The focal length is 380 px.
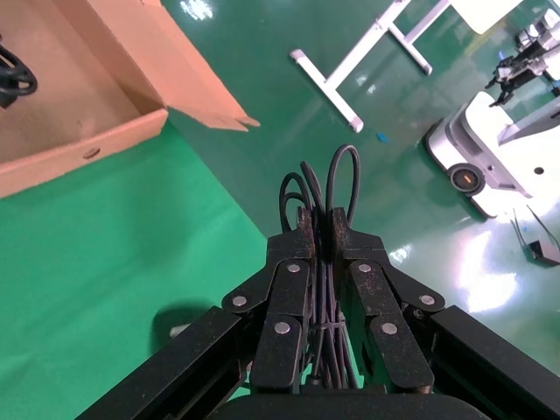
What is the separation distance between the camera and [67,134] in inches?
16.20

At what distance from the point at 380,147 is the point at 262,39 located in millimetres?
739

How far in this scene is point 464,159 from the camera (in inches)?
72.61

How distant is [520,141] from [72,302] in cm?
174.8

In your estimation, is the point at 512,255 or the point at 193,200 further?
the point at 512,255

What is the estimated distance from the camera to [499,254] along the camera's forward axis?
1.87m

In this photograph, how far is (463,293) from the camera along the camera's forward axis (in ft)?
5.38

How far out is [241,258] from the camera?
1.468ft

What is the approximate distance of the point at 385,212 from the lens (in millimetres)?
1644

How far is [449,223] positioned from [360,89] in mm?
810

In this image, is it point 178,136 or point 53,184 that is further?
point 178,136

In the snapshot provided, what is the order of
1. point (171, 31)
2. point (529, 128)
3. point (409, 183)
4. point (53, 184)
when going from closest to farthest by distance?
point (53, 184)
point (171, 31)
point (529, 128)
point (409, 183)

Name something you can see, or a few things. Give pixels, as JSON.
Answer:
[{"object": "box", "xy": [79, 131]}]

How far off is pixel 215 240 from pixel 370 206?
1.27m

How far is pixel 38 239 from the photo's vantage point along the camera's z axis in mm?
356

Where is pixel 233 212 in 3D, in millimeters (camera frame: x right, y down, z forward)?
(-56, 3, 469)

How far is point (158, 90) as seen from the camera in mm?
427

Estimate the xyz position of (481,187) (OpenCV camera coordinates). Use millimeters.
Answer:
(984, -109, 1814)
